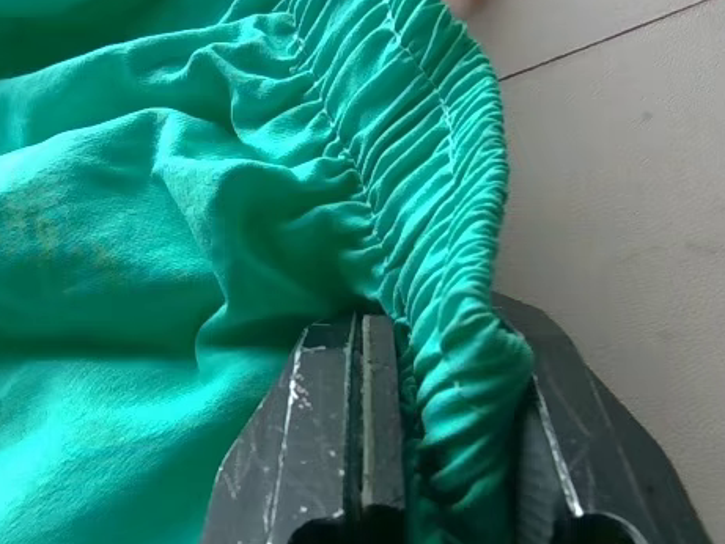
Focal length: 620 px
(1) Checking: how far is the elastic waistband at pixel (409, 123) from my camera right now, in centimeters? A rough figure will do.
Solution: In camera coordinates, the elastic waistband at pixel (409, 123) has a depth of 9 cm.
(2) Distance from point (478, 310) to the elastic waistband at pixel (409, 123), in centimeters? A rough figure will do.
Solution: Measured in 3D, the distance from the elastic waistband at pixel (409, 123) to point (478, 310) is 3 cm.
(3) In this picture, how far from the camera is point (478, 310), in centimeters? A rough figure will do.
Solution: In camera coordinates, point (478, 310) has a depth of 6 cm.
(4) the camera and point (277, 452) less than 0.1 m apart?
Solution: yes
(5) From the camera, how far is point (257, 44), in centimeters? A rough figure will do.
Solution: The range from the camera to point (257, 44) is 11 cm.
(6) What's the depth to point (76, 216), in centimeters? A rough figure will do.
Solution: The distance between the lens and point (76, 216) is 9 cm.
